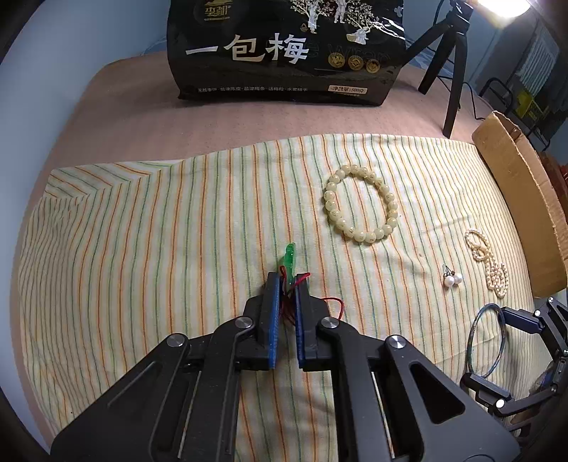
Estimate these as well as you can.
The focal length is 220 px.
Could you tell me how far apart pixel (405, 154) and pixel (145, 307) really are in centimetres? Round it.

24 centimetres

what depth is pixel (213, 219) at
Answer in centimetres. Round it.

13 centimetres

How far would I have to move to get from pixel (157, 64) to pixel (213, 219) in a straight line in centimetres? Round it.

31 centimetres

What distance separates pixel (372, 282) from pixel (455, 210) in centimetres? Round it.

12 centimetres

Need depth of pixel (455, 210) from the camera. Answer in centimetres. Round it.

16 centimetres

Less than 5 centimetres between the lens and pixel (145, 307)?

no

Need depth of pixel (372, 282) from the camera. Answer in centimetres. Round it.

13 centimetres

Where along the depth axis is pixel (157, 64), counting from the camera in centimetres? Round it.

23 centimetres

